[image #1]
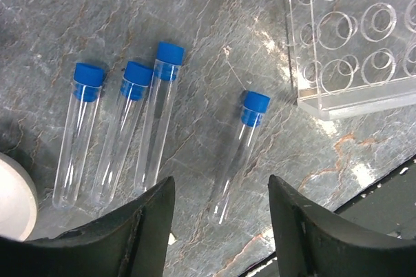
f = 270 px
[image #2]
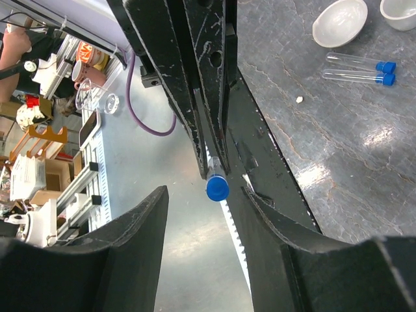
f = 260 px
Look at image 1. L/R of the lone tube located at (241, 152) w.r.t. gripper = right
